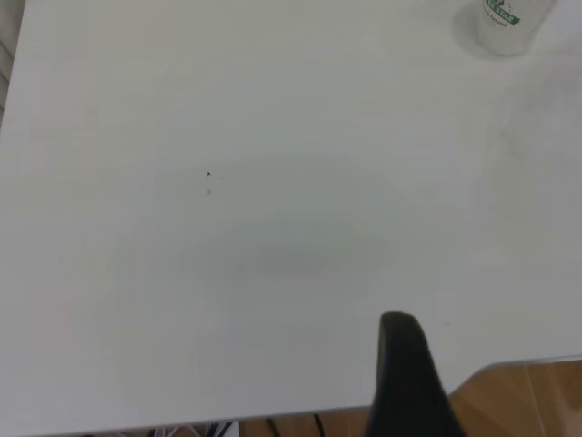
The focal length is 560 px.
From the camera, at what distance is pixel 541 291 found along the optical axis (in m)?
0.486

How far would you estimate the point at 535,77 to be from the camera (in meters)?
0.583

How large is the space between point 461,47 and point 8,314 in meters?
0.521

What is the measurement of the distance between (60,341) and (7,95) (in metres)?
0.289

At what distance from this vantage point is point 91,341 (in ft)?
1.595

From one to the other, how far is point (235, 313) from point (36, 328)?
0.571 ft

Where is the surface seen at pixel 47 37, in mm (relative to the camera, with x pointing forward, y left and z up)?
(637, 282, 212)

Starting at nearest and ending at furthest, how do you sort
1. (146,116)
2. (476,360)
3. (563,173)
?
(476,360) → (563,173) → (146,116)

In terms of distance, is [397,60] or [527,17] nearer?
[527,17]

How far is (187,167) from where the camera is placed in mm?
556

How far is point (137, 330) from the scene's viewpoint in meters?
0.489

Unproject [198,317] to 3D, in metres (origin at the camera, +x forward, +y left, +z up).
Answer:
(0.491, 0.087, -0.081)

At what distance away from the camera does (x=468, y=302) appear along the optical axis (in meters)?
0.485

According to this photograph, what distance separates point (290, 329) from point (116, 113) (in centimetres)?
29.6

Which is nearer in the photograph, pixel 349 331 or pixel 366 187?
pixel 349 331

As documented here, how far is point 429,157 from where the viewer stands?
0.548m

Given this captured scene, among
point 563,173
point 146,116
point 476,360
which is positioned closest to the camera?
point 476,360

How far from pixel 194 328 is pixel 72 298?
0.116m

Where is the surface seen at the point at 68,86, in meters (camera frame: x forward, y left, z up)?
(0.605, 0.246, 0.149)

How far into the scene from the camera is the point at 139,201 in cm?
54.2

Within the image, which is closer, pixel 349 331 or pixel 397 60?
pixel 349 331

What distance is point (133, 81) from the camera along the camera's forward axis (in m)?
0.605

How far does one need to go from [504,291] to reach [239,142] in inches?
11.36
